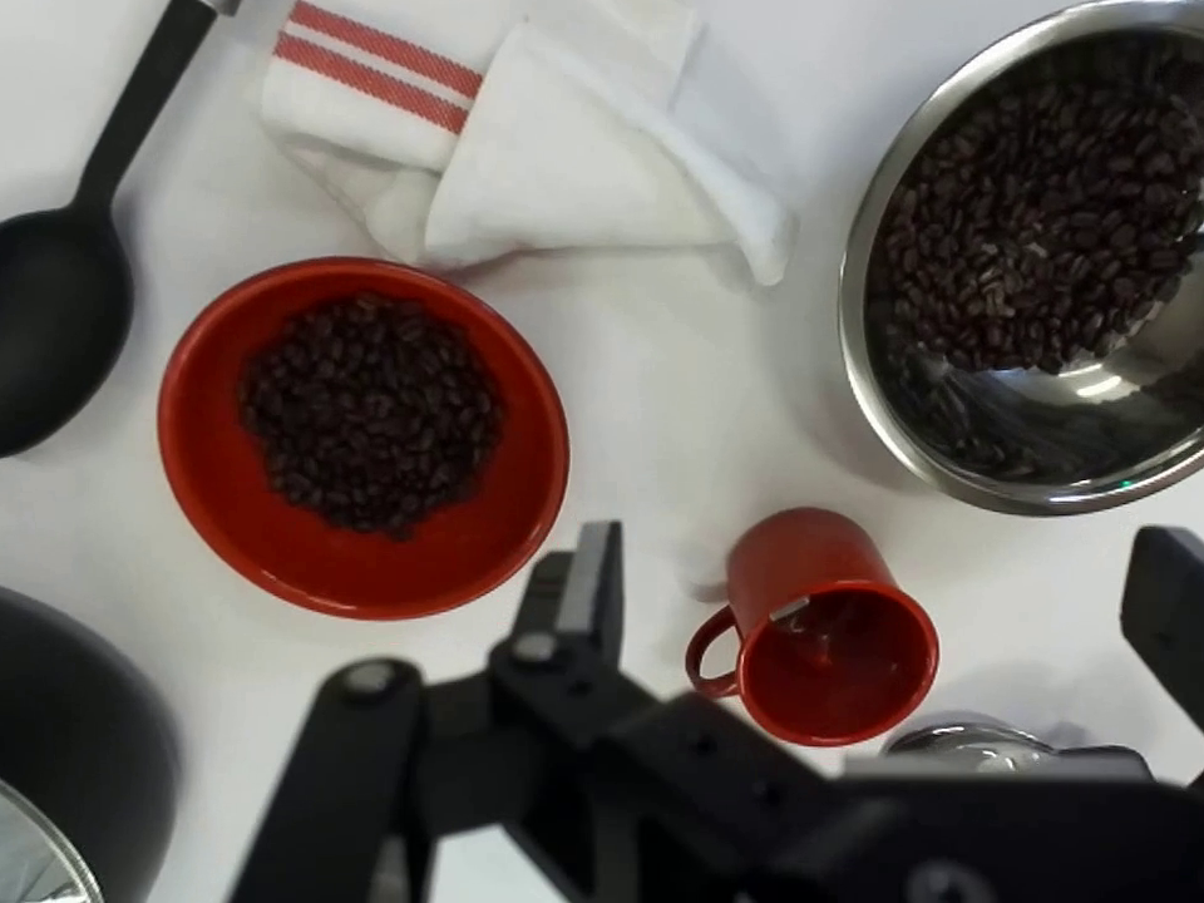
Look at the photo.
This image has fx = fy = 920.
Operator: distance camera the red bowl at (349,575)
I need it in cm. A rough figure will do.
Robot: I'd say 41 cm.
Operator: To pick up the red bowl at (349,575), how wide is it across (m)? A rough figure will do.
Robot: Close to 0.16 m.
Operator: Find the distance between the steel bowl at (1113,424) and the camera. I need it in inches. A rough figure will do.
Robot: It's 17 in away.
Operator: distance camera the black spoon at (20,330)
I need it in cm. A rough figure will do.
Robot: The black spoon at (20,330) sits about 37 cm away.
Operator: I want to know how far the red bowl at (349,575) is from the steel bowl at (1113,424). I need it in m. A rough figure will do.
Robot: approx 0.35 m
